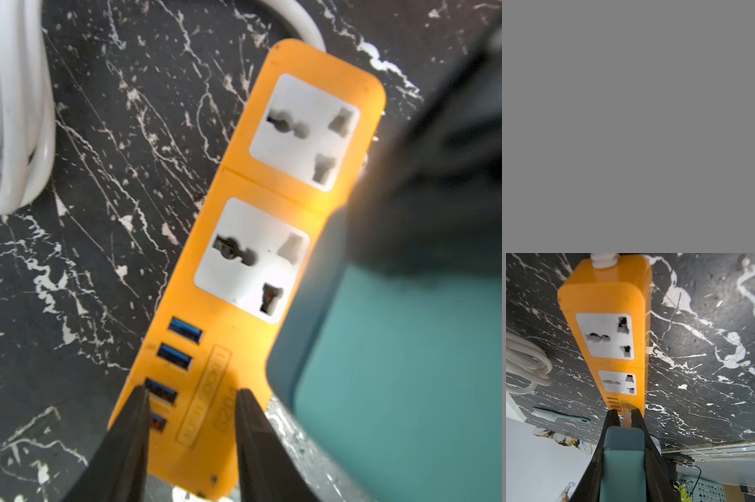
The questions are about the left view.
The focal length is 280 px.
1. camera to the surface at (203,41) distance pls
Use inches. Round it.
Approximately 5 inches.
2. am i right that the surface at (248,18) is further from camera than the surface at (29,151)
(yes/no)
yes
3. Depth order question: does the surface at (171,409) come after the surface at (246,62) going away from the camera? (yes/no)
no
